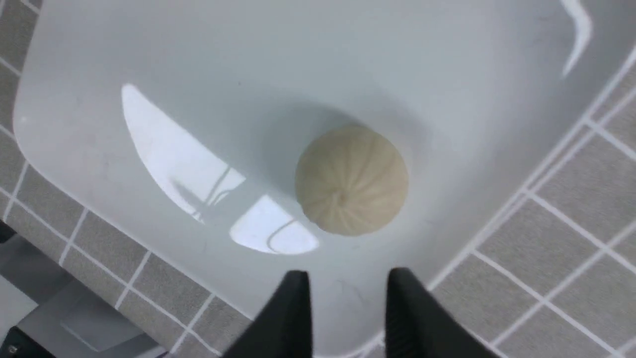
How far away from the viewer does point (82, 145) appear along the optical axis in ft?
0.858

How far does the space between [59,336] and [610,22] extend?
1.350ft

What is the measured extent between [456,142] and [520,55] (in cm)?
4.6

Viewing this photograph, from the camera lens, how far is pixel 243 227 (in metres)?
0.256

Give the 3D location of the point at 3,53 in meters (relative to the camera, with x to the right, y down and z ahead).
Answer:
(-0.195, -0.081, 0.271)

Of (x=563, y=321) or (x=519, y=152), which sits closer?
(x=519, y=152)

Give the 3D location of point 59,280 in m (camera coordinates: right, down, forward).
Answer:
(-0.203, 0.071, 0.342)

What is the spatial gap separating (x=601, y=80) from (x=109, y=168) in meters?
0.257

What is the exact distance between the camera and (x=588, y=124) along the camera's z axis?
0.667 feet

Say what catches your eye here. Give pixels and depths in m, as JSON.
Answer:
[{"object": "plate", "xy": [148, 60], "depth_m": 0.239}]

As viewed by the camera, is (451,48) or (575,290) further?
(575,290)

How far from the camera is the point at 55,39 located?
245mm

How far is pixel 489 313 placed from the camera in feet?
0.807

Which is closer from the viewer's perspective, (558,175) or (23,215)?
(558,175)

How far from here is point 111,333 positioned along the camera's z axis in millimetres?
344

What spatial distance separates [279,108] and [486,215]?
0.113 m

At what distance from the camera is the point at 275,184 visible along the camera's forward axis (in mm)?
242

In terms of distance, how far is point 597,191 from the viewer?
21.3 cm
